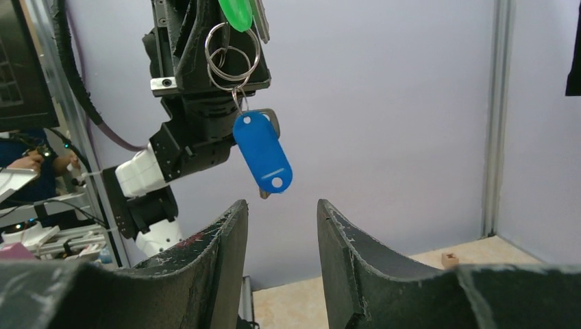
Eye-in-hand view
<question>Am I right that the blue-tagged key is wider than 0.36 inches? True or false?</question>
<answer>True</answer>
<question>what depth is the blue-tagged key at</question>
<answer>6.1 inches</answer>
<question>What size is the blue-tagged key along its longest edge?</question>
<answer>1.8 inches</answer>
